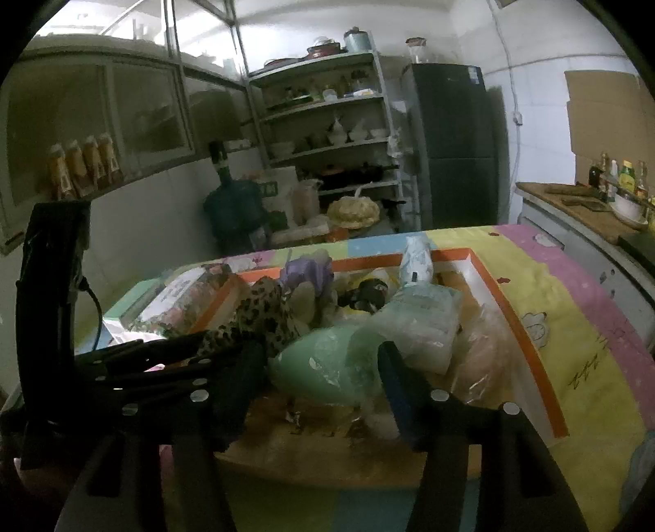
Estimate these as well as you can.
Operator: Is pixel <325, 204> in excess of 3 ft from the lens?
Robot: Yes
Operator: camera to pixel <141, 179> distance pls
Report lengths in feet. Number only.
Robot: 2.1
Operator: is pixel <455, 167> behind pixel <163, 214> depth-wise
Robot: Yes
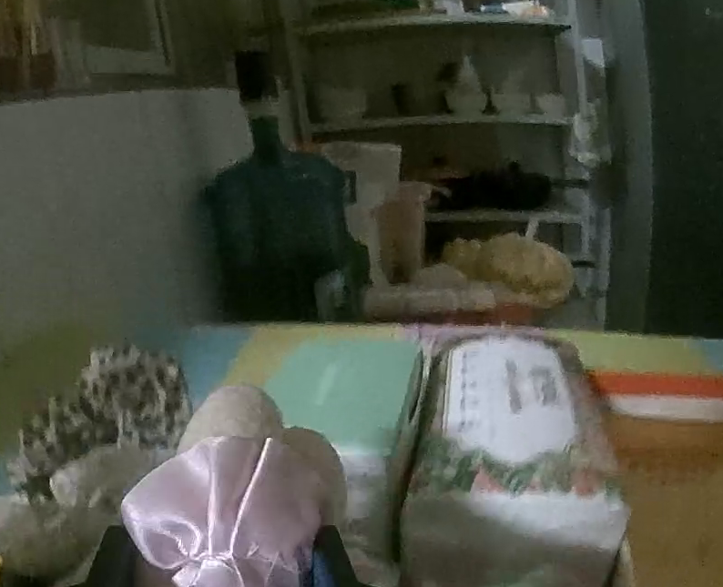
Operator: Is pixel <340, 568> in excess of 0.2 ft from the lens?
Robot: Yes
Operator: camera to pixel <53, 450> distance pls
Report lengths in feet. Number only.
Robot: 0.8
Operator: is pixel <272, 297> behind pixel <461, 257> depth-wise
Robot: No
